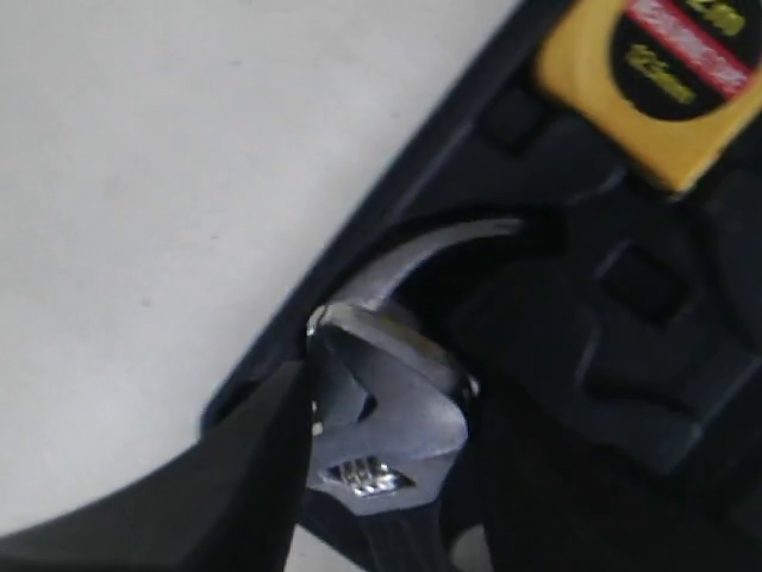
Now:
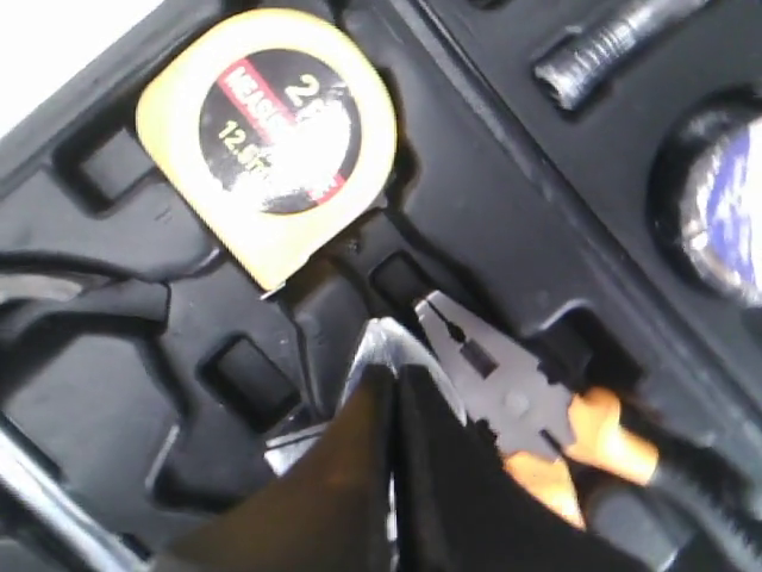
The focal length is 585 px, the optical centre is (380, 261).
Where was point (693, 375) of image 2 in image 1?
out of view
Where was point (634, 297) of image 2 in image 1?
out of view
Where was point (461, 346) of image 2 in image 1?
out of view
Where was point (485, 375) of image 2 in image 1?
out of view
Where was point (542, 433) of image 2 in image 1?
out of view
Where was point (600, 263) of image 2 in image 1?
out of view
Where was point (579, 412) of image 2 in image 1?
out of view
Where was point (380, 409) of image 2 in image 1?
on the gripper
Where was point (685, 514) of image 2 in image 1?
out of view
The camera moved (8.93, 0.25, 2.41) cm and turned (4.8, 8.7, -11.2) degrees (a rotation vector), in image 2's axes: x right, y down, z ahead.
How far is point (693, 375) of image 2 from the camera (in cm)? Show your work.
Same point in image 1: out of view, so can't triangulate
Depth by eye ≈ 16.8 cm
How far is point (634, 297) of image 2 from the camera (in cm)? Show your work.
Same point in image 1: out of view, so can't triangulate
Depth by eye ≈ 16.4 cm
